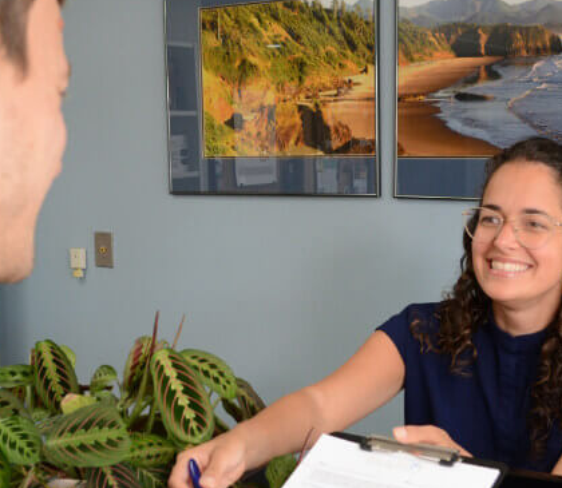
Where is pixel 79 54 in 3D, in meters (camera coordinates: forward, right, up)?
(3.39, -0.80, 0.76)

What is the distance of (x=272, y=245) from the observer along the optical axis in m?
3.01

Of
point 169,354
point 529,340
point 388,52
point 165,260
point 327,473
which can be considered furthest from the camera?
point 165,260

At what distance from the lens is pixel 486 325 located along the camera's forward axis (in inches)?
73.3

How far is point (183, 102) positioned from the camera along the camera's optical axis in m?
3.16

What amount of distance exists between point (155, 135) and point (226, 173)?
359mm

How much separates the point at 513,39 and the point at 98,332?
6.35 ft

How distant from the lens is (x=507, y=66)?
2548 mm

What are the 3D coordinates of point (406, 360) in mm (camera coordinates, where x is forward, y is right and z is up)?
(1913, 282, -263)

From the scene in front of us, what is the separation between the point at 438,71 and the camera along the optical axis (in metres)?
2.66

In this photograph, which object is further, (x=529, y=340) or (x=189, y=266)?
(x=189, y=266)

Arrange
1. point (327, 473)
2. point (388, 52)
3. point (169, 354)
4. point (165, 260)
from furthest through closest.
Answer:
point (165, 260) > point (388, 52) > point (169, 354) > point (327, 473)

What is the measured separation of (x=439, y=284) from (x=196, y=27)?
1286 millimetres

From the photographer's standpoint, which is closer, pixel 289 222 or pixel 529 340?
pixel 529 340

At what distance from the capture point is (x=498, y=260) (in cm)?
175

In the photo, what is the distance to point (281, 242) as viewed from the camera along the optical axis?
2.99 m

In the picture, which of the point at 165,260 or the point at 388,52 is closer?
the point at 388,52

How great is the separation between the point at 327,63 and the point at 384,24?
23 centimetres

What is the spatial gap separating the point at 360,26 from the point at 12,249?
7.53 ft

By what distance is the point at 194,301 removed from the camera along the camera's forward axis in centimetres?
319

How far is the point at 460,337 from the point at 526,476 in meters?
0.88

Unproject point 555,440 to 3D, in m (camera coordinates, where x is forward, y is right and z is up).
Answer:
(1.69, 0.55, -0.39)

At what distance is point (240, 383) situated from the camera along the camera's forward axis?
1.48 metres
